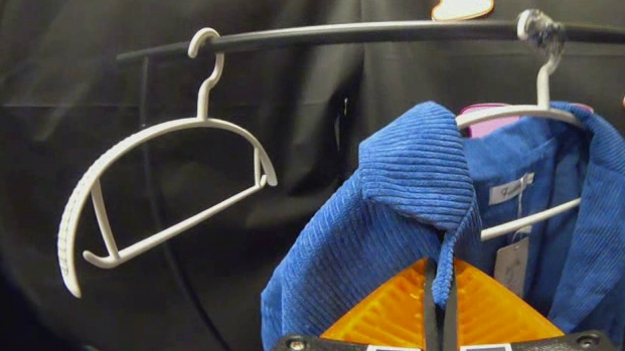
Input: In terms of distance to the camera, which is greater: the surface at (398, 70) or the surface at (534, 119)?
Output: The surface at (398, 70).
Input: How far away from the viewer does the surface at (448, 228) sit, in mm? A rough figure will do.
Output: 128mm.
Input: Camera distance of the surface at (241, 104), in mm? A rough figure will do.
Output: 685mm.
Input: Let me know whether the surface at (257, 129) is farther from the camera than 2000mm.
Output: No.
